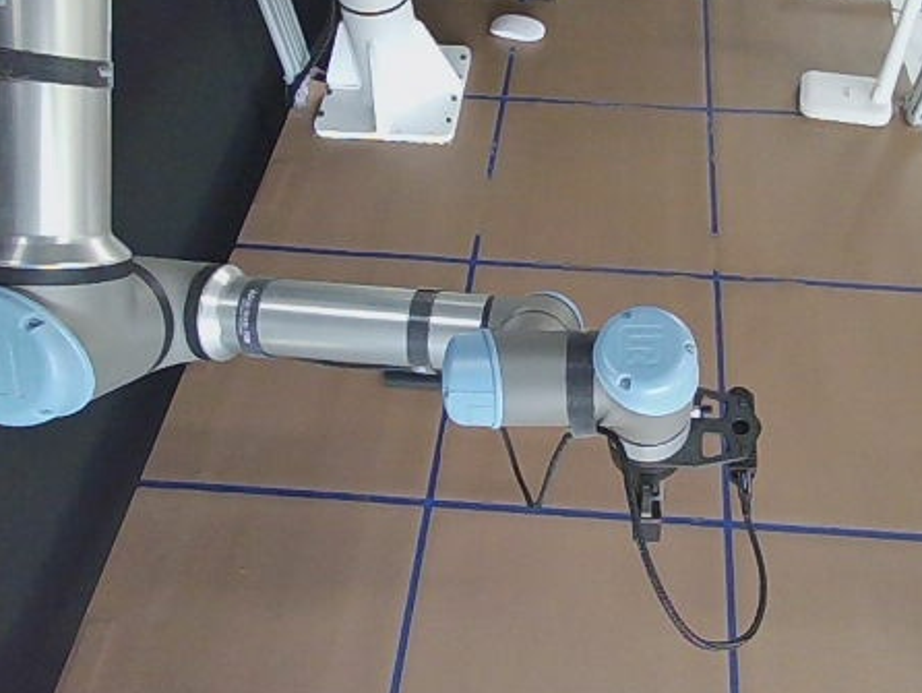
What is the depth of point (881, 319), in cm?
119.2
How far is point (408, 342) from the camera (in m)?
0.704
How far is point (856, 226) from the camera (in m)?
1.306
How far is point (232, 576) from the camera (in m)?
0.972
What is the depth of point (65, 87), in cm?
56.5
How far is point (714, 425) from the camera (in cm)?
67.4
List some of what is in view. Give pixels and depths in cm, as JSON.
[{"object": "white computer mouse", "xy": [515, 27], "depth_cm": 157.7}, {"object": "white desk lamp", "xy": [830, 96], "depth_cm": 145.6}, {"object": "white pedestal column", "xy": [389, 77], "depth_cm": 137.8}]
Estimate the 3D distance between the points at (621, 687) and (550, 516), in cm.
22.1
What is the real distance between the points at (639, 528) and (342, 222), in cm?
82.0
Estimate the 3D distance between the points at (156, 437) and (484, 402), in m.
0.738
